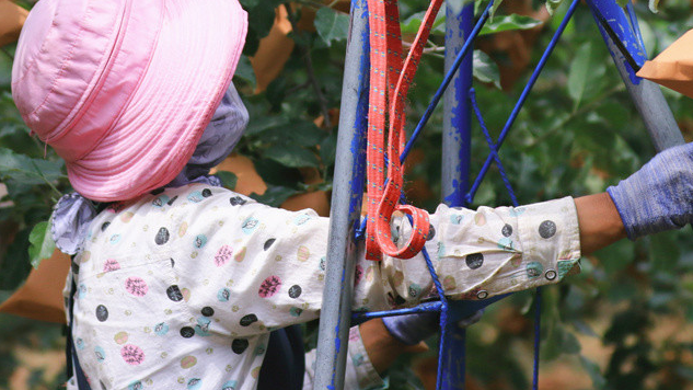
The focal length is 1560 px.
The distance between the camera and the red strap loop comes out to 1.89 meters.
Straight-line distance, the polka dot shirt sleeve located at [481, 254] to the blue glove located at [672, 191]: 0.23 meters.
